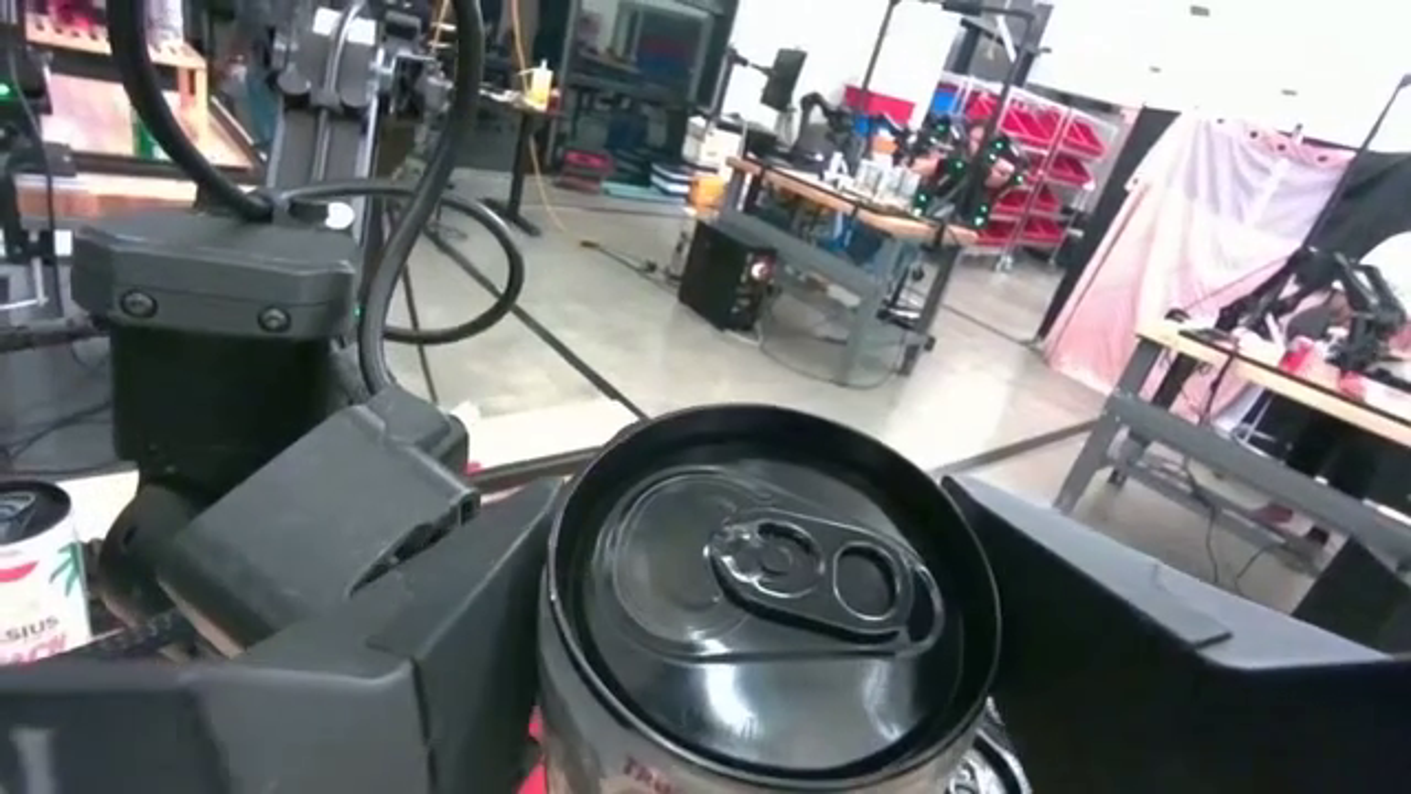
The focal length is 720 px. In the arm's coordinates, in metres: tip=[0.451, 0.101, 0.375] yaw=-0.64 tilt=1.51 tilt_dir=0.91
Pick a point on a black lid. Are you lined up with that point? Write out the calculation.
Black lid: pixel (772, 576)
Going straight down, the gripper lands at: (771, 513)
Gap right in the image: about -0.002 m
Gap up in the image: about -0.022 m
Image right, in the arm's axes = (cos(yaw), sin(yaw)) = (cos(-0.64), sin(-0.64)) = (0.802, -0.597)
Image up, in the arm's axes = (-sin(yaw), cos(yaw)) = (0.597, 0.802)
Move = gap right * image right + gap up * image up = -0.002 * (0.802, -0.597) + (-0.022) * (0.597, 0.802) = (-0.015, -0.016) m
New position = tip + move = (0.451, 0.101) + (-0.015, -0.016) = (0.436, 0.085) m
Distance to move = sqrt((-0.015)^2 + (-0.016)^2) = 0.022 m
Lined up (within 0.02 m)? 0.022 >= 0.02, so no
